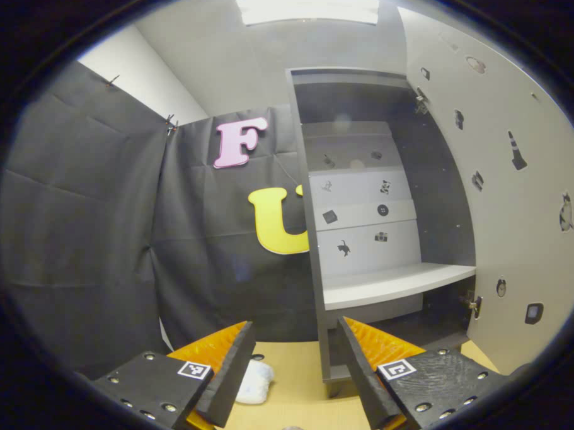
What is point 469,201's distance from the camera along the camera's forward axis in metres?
0.32

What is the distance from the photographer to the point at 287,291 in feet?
2.60

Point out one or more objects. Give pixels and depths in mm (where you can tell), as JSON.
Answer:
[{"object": "wooden table", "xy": [297, 376]}, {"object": "grey cabinet", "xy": [315, 241], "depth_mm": 338}]

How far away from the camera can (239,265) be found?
0.83 meters

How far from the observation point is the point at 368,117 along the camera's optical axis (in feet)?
2.17

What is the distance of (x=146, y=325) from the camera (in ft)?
2.02

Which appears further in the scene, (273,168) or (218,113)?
(218,113)

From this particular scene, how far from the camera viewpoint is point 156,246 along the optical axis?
84.9 cm

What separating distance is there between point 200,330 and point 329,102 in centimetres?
124.7

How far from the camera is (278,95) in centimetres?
216.3

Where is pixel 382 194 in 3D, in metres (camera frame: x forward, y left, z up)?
(0.651, -0.337, 0.083)

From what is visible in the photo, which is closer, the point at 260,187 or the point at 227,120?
the point at 260,187

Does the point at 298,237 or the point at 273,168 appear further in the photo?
the point at 273,168

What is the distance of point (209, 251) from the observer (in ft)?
2.81

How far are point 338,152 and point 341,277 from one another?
1.678 feet

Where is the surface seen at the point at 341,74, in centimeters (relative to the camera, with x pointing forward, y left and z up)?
(44.1, -15.4, 47.3)

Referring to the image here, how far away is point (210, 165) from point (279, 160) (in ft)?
1.20

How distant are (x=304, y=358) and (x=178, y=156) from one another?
1.28m
